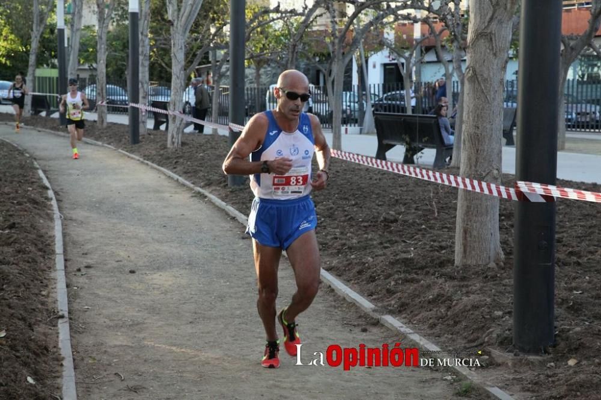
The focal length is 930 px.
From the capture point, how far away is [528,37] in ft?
19.4

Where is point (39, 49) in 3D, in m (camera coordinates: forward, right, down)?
(64.56, -18.08, -10.45)

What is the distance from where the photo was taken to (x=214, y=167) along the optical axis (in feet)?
55.4

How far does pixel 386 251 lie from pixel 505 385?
3.65m

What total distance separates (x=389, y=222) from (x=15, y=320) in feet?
16.9

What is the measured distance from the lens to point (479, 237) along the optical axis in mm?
8172

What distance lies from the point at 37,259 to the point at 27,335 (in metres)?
2.96

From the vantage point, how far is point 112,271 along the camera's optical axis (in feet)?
29.7

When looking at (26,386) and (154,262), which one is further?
(154,262)

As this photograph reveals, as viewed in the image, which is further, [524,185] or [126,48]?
[126,48]

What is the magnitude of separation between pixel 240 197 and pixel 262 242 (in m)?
7.73

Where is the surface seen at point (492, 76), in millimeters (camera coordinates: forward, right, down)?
(8047, 1661, -1068)

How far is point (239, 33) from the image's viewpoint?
14.1 meters

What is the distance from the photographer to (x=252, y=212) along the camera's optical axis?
19.5 feet

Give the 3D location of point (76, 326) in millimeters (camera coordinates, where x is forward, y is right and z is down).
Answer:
(7043, -1695, 958)

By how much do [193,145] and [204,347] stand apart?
582 inches

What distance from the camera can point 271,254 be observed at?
230 inches

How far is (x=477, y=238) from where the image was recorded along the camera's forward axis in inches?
322

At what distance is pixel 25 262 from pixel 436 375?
177 inches

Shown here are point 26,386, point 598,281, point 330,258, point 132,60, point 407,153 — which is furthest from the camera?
point 132,60

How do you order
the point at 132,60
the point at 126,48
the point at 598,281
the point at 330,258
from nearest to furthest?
the point at 598,281 → the point at 330,258 → the point at 132,60 → the point at 126,48

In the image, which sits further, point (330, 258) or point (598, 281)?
point (330, 258)

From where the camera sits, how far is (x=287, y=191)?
5.80 m
